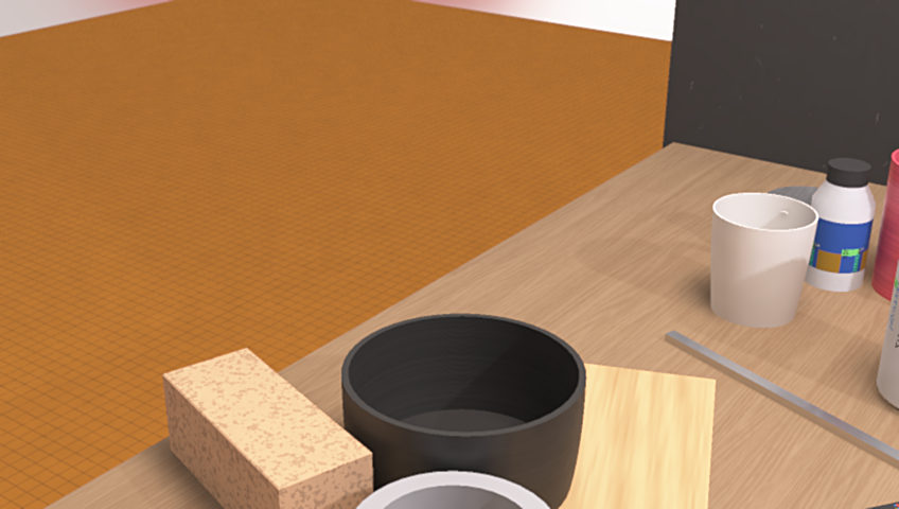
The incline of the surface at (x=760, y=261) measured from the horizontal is 86 deg.
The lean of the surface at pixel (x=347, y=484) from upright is 0 deg.
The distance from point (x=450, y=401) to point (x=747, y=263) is 24 cm.
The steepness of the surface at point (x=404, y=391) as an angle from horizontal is 85 deg.
